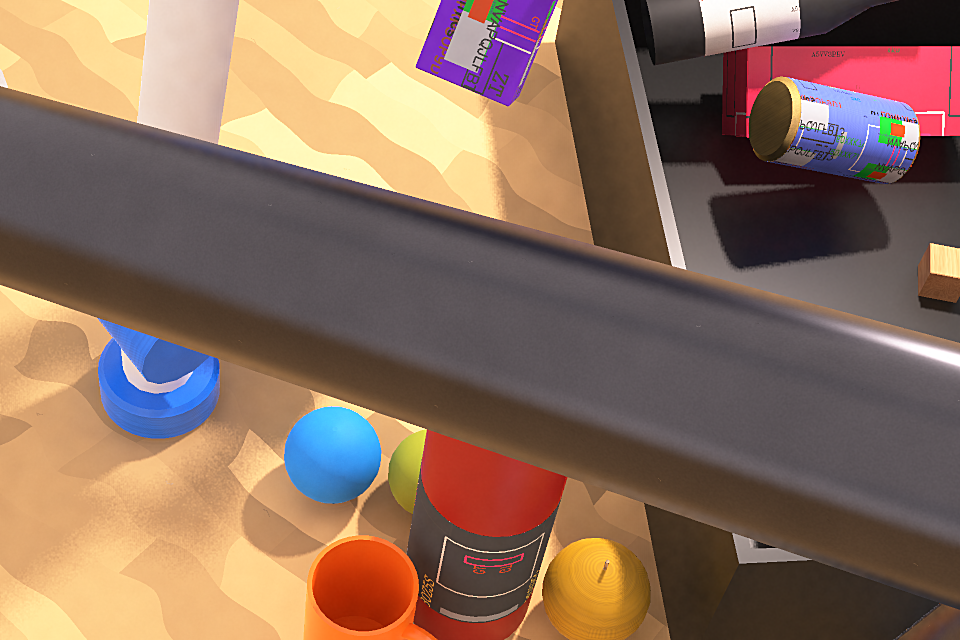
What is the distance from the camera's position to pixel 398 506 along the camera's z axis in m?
1.180

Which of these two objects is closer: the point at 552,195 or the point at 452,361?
the point at 452,361

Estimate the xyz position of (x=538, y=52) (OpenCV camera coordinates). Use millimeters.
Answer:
(51, -232, 1461)

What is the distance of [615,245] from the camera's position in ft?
4.167

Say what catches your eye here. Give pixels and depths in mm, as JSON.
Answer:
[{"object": "ball", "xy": [332, 455], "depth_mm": 1127}]

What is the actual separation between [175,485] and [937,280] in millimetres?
609

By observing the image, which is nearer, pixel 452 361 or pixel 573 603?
pixel 452 361

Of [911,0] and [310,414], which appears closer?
[310,414]

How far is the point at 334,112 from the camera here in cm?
139.3

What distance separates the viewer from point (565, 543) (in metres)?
1.178

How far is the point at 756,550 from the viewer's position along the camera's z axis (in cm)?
99.5

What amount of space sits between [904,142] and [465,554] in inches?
20.74

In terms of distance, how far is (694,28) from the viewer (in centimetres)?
131.0

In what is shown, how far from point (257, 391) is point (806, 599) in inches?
16.69

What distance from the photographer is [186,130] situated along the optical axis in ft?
3.221

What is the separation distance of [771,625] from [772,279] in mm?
356

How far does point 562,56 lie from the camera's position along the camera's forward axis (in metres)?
1.441

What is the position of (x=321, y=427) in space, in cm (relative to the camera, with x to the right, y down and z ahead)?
(-10.7, 7.2, 113.4)
